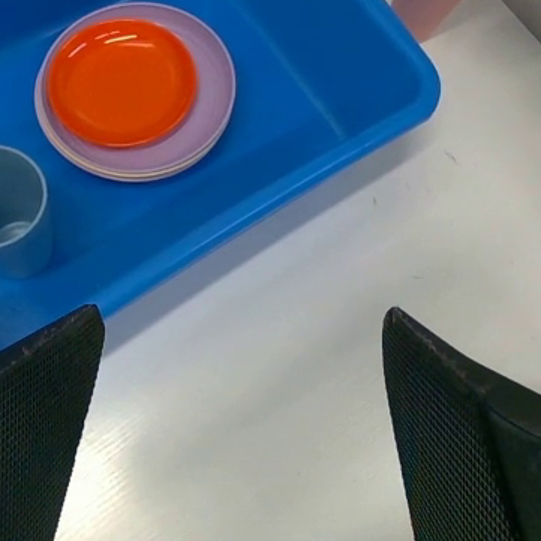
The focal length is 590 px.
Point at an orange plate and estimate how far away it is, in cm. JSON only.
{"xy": [123, 80], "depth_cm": 61.6}
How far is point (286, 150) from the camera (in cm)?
65.6
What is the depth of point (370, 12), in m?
0.564
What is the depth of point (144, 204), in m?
0.605
